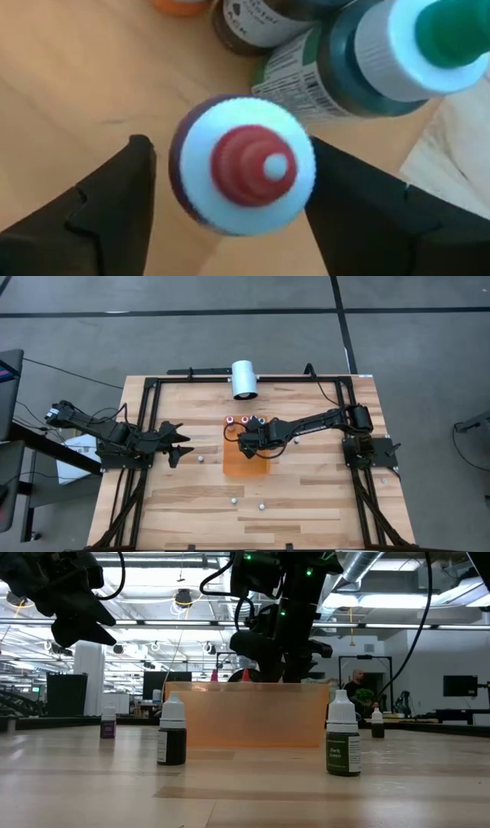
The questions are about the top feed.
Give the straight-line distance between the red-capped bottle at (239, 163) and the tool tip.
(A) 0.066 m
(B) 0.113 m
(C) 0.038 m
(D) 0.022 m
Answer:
C
